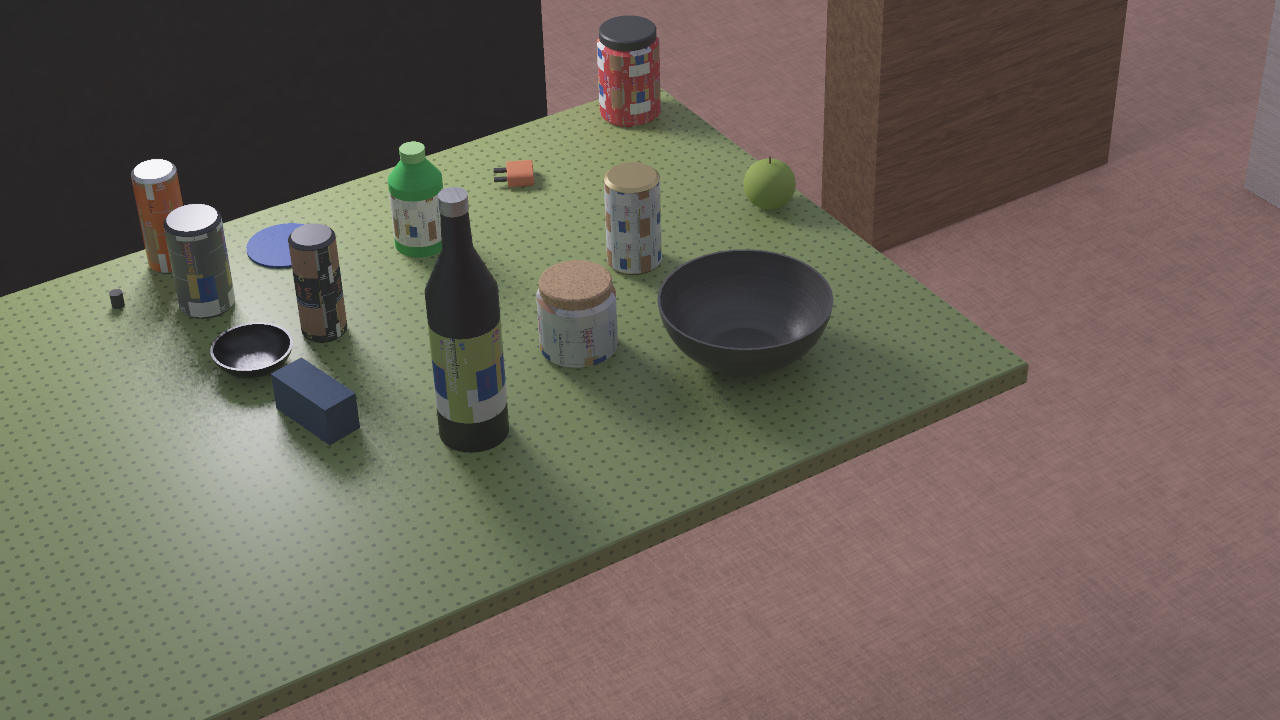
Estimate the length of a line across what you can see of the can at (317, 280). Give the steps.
Real span ≈ 14.1 cm
Edge pixels: (309, 224), (326, 342)
Span in pixels = √((326 − 309)² + (342 − 224)²) = 119 px
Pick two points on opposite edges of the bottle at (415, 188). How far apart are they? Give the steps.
Real span ≈ 14.2 cm
Edge pixels: (415, 142), (415, 256)
Span in pixels = 256 − 142 = 114 px
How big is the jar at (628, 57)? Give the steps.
Real span ≈ 14.5 cm
Edge pixels: (627, 15), (630, 126)
Span in pixels = √((630 − 627)² + (126 − 15)²) = 111 px
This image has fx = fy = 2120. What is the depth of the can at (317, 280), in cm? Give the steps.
Distance = focal length × real span ÷ span in pixels = 2120 × 14.1 ÷ 119 = 251.2 cm
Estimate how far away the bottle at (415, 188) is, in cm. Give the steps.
Distance = focal length × real span ÷ span in pixels = 2120 × 14.2 ÷ 114 = 264.1 cm
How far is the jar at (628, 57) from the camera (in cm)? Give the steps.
Distance = focal length × real span ÷ span in pixels = 2120 × 14.5 ÷ 111 = 276.9 cm
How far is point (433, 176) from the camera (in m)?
2.526
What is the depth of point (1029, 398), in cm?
367.6
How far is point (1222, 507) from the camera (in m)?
3.433
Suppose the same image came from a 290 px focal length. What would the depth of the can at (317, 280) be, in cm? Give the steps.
Distance = focal length × real span ÷ span in pixels = 290 × 14.1 ÷ 119 = 34.4 cm
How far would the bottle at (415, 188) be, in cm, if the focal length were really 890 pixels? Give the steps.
Distance = focal length × real span ÷ span in pixels = 890 × 14.2 ÷ 114 = 110.9 cm
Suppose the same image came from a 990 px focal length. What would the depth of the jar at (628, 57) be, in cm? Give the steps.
Distance = focal length × real span ÷ span in pixels = 990 × 14.5 ÷ 111 = 129.3 cm
